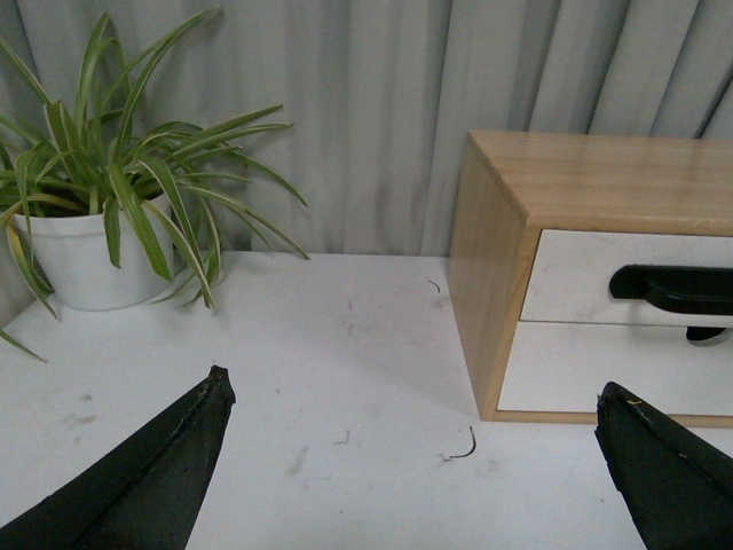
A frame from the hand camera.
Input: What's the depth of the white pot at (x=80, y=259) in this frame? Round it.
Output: 51 centimetres
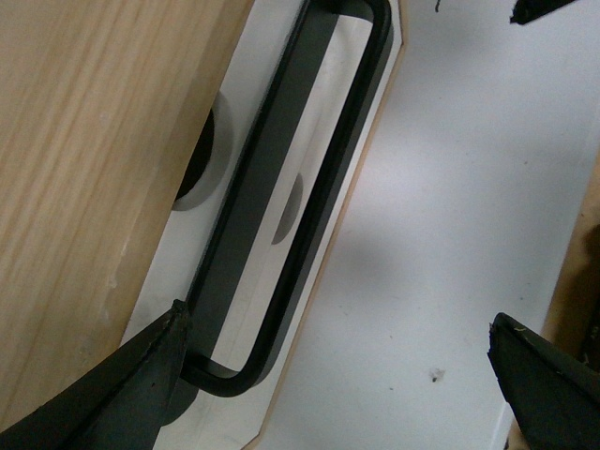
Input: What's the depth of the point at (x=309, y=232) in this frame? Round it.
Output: 14 centimetres
